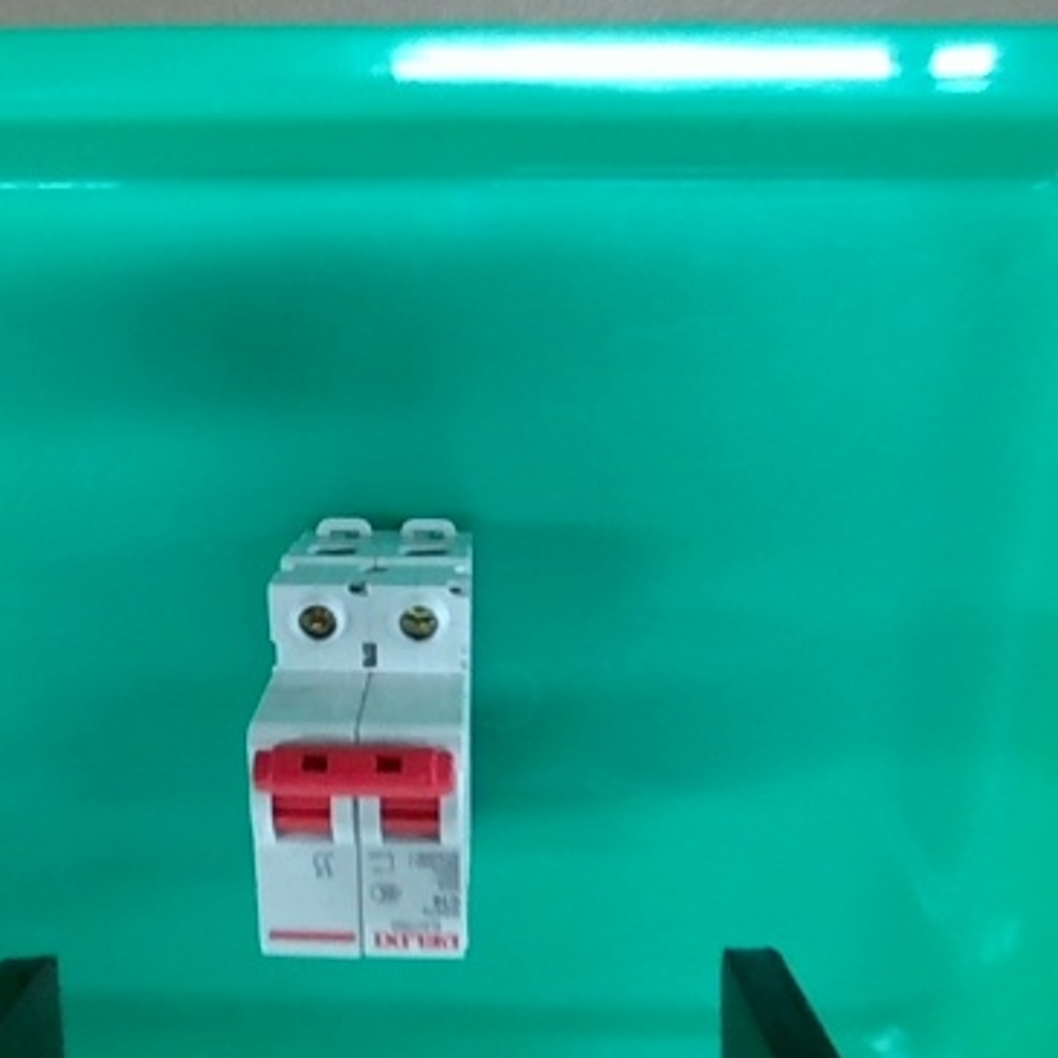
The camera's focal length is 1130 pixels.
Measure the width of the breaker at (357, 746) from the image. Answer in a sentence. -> The breaker at (357, 746) is approximately 1.4 inches in width.
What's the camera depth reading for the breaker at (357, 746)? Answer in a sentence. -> Relative to the camera, the breaker at (357, 746) sits at a depth of 7.2 inches.
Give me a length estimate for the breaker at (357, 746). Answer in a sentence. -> At full length, the breaker at (357, 746) measures close to 3.4 inches.
